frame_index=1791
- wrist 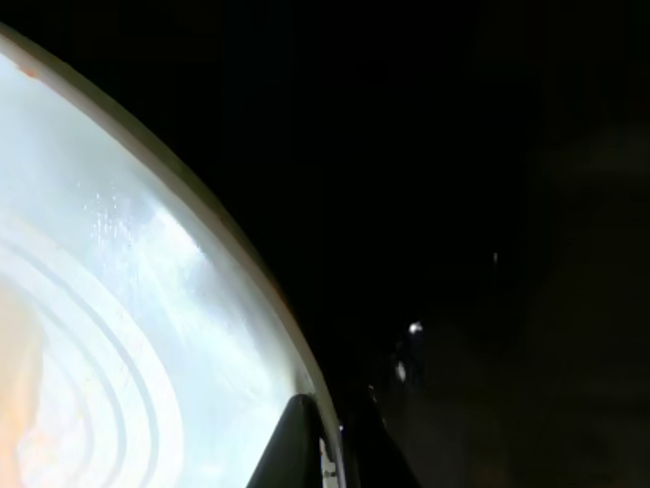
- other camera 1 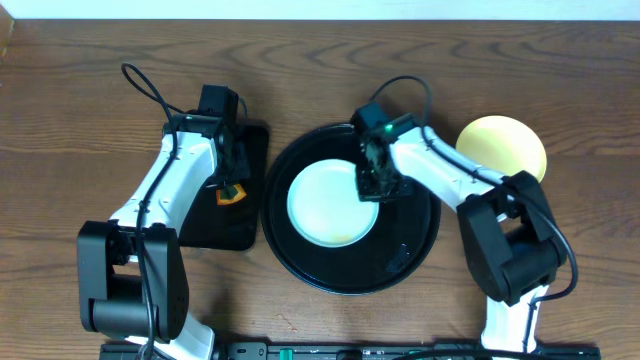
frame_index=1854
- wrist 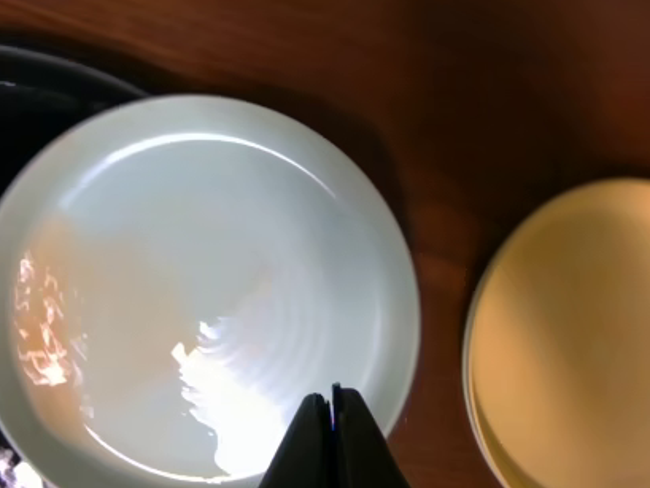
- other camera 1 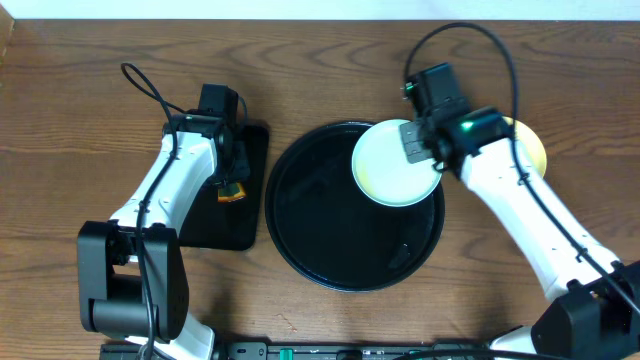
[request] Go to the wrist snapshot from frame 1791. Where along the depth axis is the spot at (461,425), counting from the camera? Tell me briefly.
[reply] The spot at (461,425) sits about 10.7 centimetres away.
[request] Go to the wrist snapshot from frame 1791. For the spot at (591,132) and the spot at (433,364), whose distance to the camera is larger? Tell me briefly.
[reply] The spot at (433,364) is deeper.
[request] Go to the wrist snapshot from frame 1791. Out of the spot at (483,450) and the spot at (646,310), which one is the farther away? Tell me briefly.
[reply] The spot at (483,450) is further away.
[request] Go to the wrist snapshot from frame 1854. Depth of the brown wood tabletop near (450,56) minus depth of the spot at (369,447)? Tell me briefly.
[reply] Roughly 20.3 centimetres.
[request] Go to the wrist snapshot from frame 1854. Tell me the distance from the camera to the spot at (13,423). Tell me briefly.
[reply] It's about 21.9 centimetres away.
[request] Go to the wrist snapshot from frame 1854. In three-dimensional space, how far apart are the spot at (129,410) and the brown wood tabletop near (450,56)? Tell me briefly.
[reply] Roughly 23.9 centimetres.
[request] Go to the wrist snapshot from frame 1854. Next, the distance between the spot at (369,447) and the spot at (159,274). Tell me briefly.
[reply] Straight line: 19.0 centimetres.
